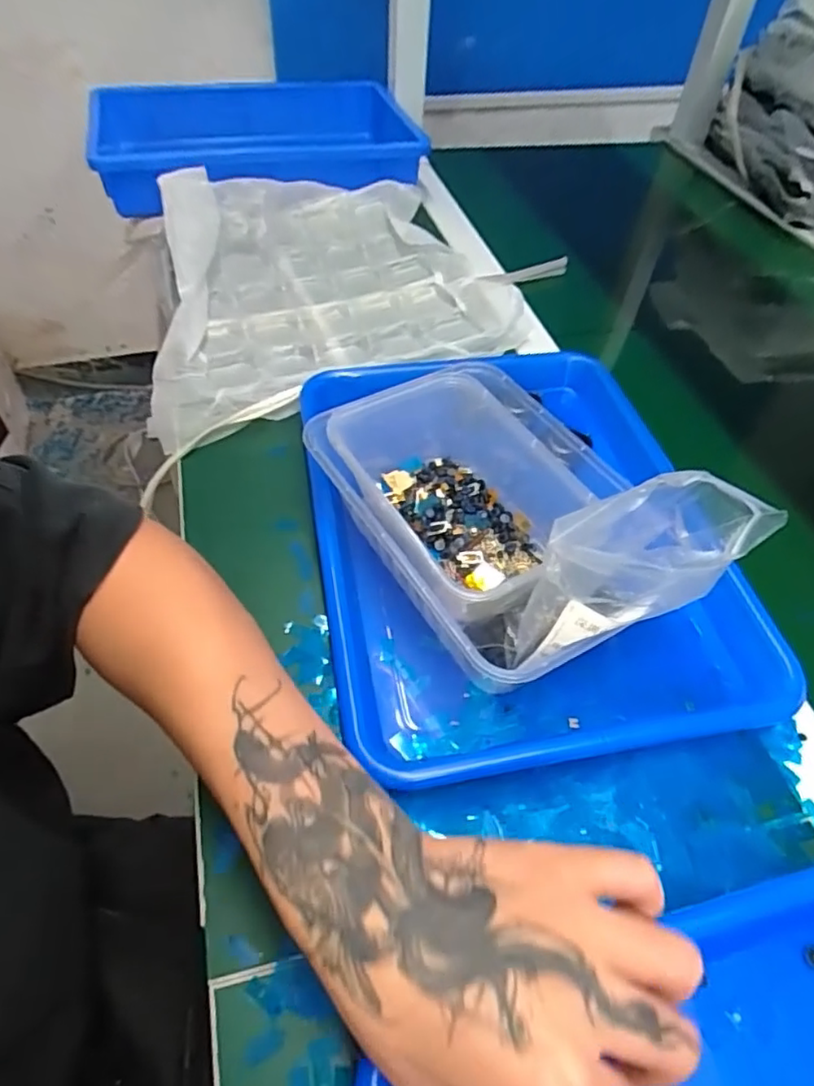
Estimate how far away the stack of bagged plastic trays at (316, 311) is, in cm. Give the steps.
Endpoints: (166, 330), (528, 330)
Actual size ≈ 33.8 cm
Size in the image = 528 − 166 = 362 px
Focal length ≈ 620 px
Depth = focal length × actual size / size in the image = 620 × 33.8 / 362 = 57.9 cm
